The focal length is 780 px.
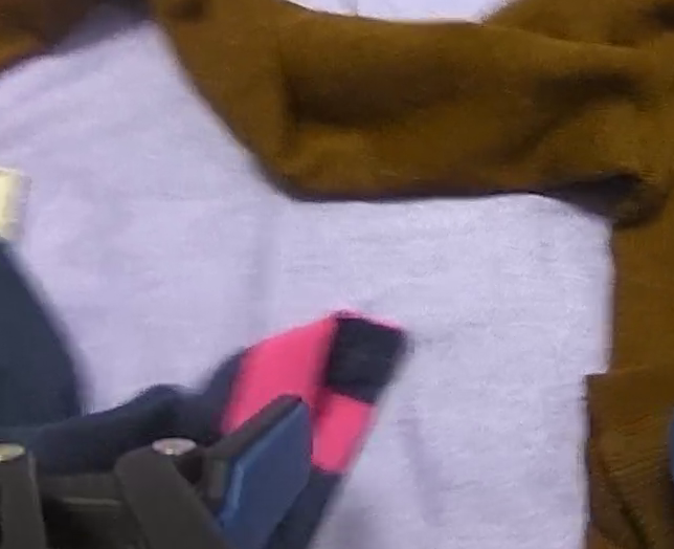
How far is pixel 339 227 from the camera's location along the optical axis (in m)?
0.233

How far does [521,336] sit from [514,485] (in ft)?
0.135

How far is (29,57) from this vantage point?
28.4cm

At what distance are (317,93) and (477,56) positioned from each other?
0.051 metres

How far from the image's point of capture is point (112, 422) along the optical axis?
0.173 m

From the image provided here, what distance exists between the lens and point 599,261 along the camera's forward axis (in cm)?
21.1

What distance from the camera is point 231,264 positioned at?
236 millimetres

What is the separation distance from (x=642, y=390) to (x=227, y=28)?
166 mm

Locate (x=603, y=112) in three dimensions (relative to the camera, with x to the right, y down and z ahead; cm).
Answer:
(7.5, -4.6, 21.0)

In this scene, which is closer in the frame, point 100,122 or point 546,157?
point 546,157

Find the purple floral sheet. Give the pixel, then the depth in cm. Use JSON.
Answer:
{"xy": [166, 220], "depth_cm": 24.6}

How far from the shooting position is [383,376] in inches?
8.35

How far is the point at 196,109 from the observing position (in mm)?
260

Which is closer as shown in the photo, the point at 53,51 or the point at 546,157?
the point at 546,157

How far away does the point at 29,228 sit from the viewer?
0.835 ft

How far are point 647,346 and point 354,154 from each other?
10.3cm

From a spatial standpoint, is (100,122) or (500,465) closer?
(500,465)

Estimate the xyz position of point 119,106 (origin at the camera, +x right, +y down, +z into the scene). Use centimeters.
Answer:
(-7.9, -5.8, 26.7)
